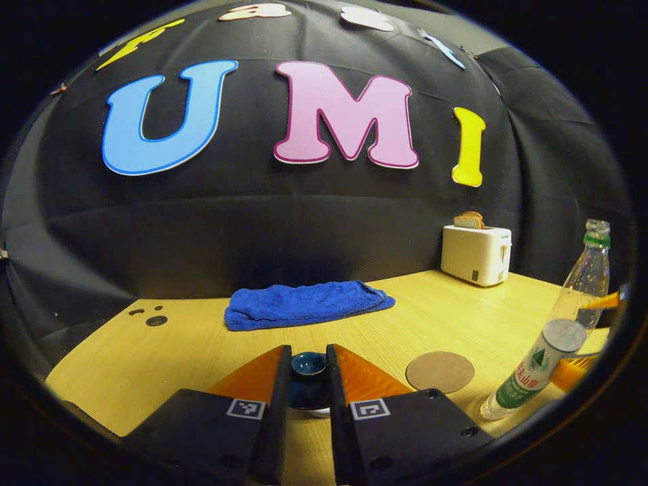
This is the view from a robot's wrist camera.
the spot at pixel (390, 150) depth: 454 mm
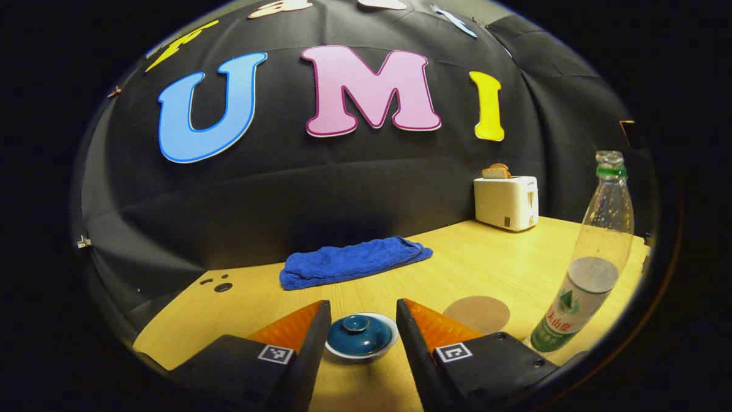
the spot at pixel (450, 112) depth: 474 mm
